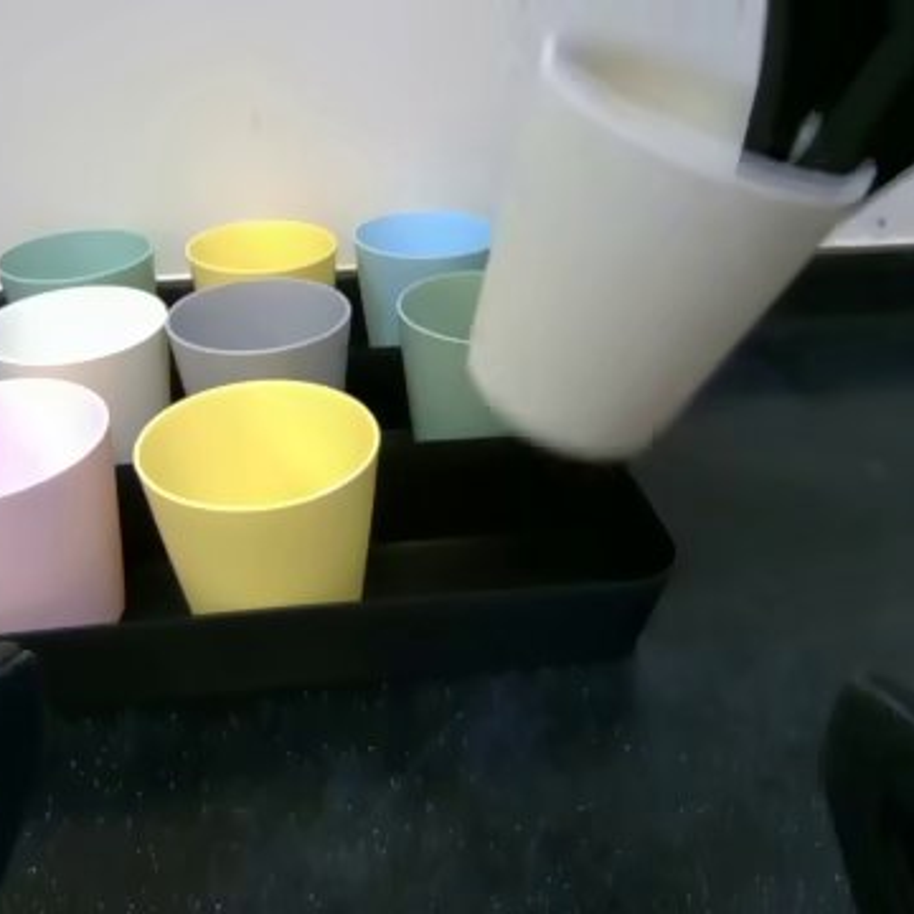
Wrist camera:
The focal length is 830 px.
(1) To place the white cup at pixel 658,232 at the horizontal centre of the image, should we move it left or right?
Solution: Left.
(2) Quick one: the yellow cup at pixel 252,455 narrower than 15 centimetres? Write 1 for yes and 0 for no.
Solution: 1
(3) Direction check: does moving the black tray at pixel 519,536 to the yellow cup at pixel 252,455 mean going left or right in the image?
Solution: Left.
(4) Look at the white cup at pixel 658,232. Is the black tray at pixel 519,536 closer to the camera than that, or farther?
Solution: Farther.
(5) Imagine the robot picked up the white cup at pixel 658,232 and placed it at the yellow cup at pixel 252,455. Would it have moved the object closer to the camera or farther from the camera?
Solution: Farther.
